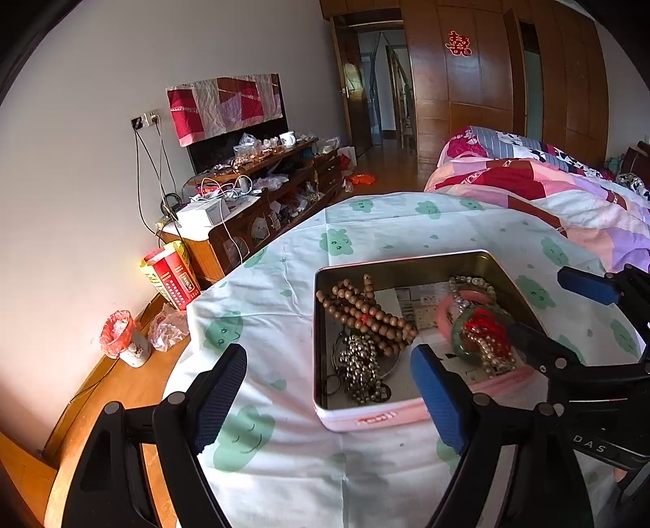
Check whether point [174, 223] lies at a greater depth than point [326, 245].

yes

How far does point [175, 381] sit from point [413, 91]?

About 324.3 centimeters apart.

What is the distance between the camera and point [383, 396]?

Roughly 18.5 centimeters.

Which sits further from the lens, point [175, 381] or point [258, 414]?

It would be point [175, 381].

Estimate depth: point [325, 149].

168.6 centimeters or so.

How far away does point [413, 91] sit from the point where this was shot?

Looks like 217.9 centimeters.

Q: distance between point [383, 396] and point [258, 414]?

Around 10.2 centimeters.

